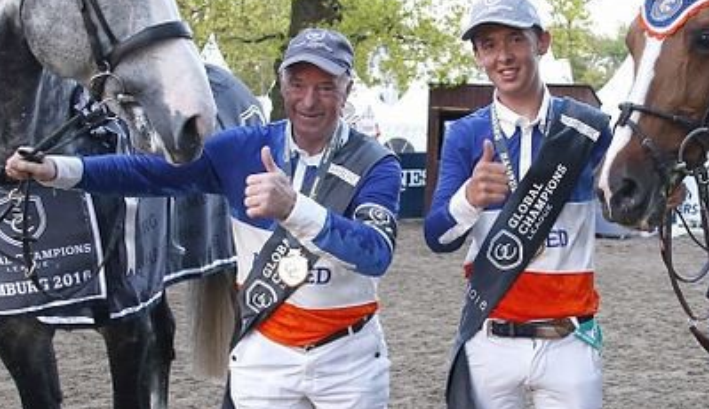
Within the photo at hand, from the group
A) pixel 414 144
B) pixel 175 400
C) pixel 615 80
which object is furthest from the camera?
pixel 414 144

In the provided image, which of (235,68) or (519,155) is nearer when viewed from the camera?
(519,155)

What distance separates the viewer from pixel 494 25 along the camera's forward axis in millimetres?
2932

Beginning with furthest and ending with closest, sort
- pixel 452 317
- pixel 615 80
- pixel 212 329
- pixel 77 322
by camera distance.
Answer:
1. pixel 615 80
2. pixel 452 317
3. pixel 212 329
4. pixel 77 322

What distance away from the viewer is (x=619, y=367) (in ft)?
24.2

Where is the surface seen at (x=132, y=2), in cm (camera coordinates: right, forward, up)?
(-57, 288, 52)

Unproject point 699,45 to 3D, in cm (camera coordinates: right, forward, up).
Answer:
(93, 285, 43)

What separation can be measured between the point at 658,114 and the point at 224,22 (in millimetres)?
13112

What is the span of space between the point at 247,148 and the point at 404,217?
15.5m

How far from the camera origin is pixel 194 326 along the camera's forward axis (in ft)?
17.3

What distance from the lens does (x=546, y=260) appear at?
3.02 m

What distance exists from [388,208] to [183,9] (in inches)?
515

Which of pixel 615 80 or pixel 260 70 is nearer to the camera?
pixel 615 80

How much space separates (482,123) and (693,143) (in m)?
0.63

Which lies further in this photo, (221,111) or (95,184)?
(221,111)

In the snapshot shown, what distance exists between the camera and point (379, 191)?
9.93 ft

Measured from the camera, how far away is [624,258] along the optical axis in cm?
1376

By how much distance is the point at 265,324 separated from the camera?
3076 mm

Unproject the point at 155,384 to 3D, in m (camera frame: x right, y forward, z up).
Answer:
(-0.84, 4.65, -0.77)

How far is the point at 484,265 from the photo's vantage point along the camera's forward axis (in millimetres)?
2991

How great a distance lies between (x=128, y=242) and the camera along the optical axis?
3.60 meters

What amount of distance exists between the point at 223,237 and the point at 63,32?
2200 millimetres

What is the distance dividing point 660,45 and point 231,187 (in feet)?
4.20
